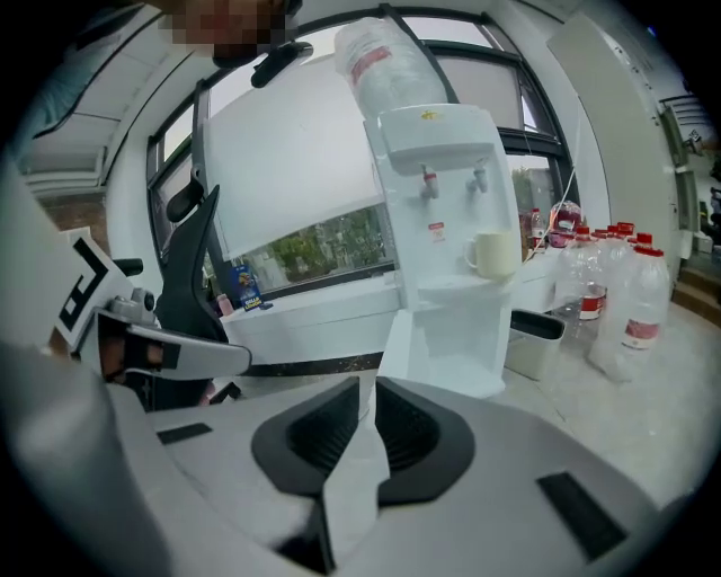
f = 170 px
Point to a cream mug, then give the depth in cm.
(x=491, y=254), 28 cm
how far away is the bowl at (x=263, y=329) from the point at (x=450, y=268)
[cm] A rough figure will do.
This image doesn't seem to have a bowl in it.
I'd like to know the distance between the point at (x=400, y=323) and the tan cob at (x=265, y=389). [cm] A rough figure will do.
I can't answer that: there isn't a tan cob in the photo.
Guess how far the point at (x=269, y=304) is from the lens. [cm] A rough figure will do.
Depth: 89 cm.
